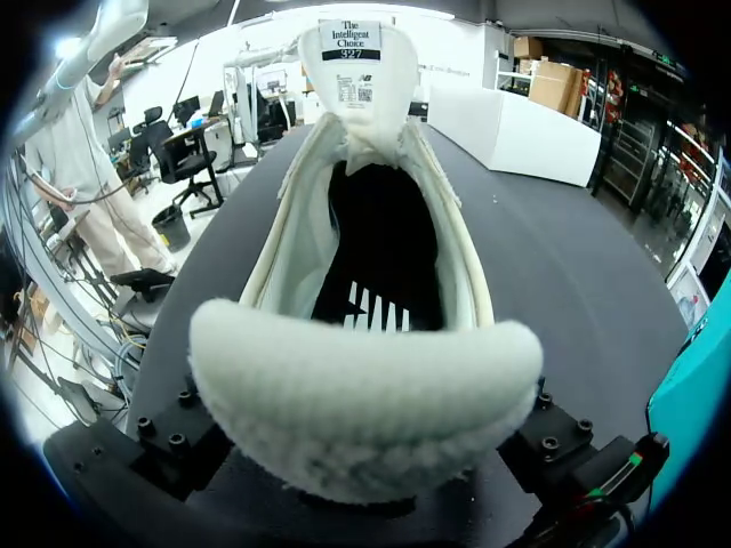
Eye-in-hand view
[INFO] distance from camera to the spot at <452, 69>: 106.3in
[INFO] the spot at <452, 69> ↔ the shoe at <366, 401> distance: 173.6in
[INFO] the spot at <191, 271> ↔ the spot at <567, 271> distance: 14.4in
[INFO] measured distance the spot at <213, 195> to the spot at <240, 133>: 24.0in
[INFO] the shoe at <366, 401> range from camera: 1.8in
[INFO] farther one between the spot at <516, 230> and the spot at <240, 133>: The spot at <240, 133>
